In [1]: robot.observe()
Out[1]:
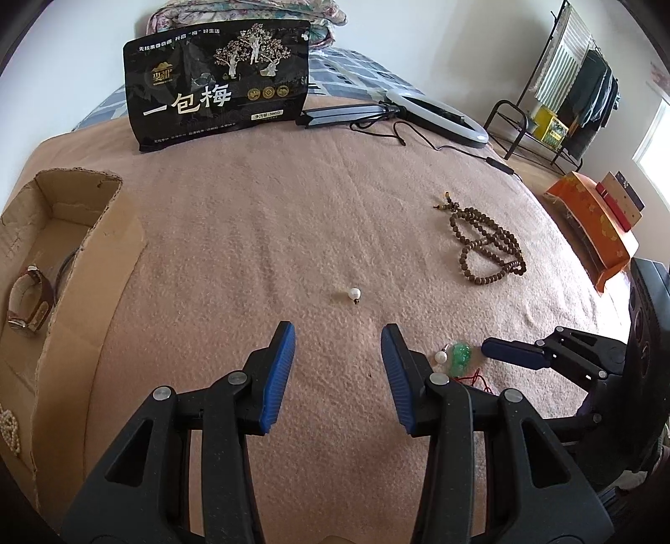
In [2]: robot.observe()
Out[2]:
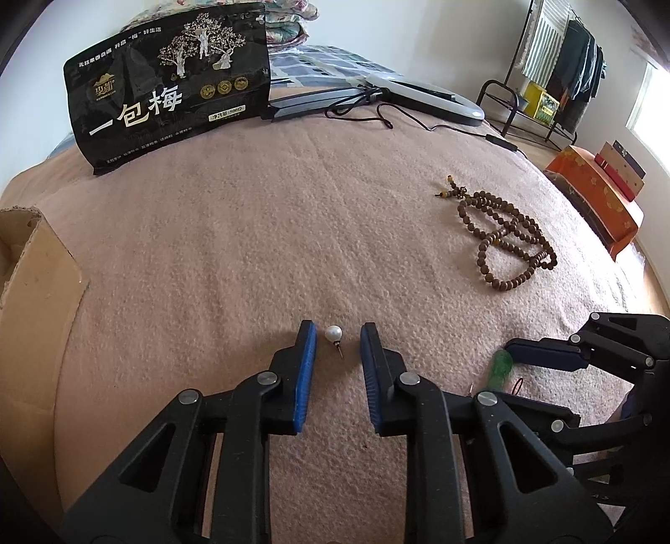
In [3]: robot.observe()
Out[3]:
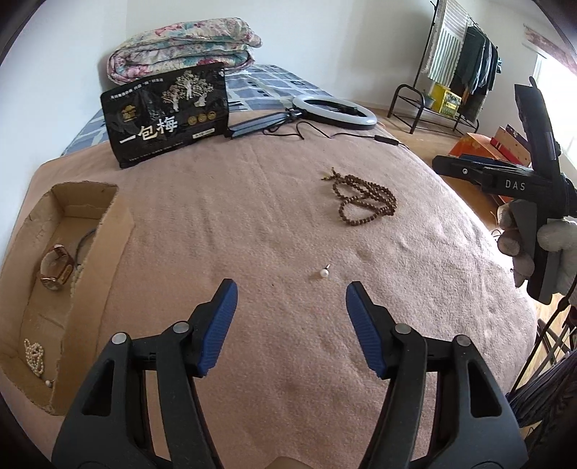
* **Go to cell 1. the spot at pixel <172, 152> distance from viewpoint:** 24 cm
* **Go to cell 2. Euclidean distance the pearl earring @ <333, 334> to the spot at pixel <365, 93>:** 35 cm
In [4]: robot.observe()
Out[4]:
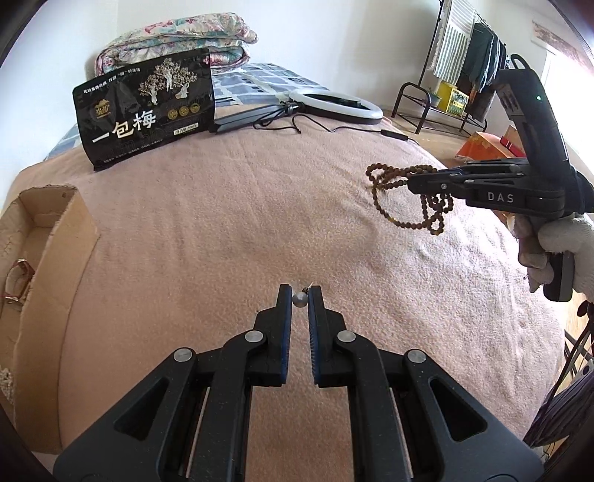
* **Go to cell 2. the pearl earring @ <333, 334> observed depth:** 12 cm
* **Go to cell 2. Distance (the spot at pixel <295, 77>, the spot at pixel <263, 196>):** 44 cm
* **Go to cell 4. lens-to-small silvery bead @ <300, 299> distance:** 12 cm
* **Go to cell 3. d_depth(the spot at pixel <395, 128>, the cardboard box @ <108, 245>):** 138 cm
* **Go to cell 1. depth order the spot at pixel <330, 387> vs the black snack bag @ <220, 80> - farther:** the black snack bag @ <220, 80>
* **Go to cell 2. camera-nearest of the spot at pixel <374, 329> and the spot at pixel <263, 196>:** the spot at pixel <374, 329>
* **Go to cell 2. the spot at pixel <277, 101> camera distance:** 24 cm
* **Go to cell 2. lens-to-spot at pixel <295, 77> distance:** 45 cm
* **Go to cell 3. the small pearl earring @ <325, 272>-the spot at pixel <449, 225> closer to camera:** the small pearl earring @ <325, 272>
